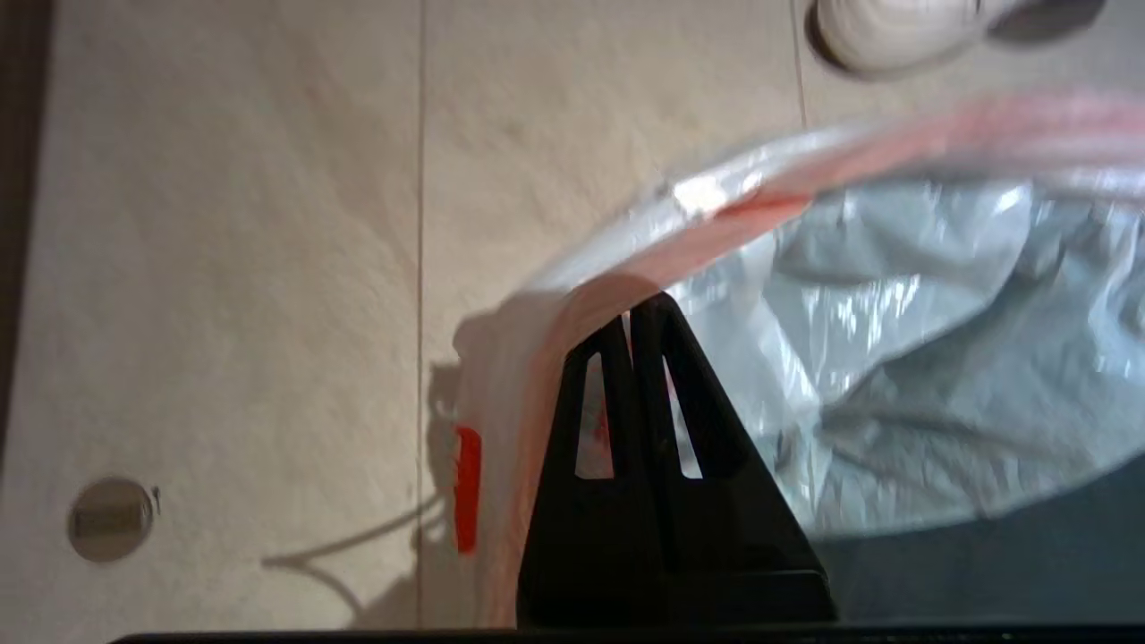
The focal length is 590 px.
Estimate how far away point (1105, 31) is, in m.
0.489
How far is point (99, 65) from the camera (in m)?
0.493
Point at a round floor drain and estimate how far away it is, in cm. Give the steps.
Position in the image: (110, 520)
Edges: (68, 517), (152, 522)
Apparent size = sqrt((152 - 68)^2 + (522 - 517)^2) = 84 px
Real size: about 6.4 cm
Distance from the camera = focal length * real size / apparent size = 590 * 6.4 / 84 = 45.0 cm
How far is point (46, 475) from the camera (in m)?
0.456
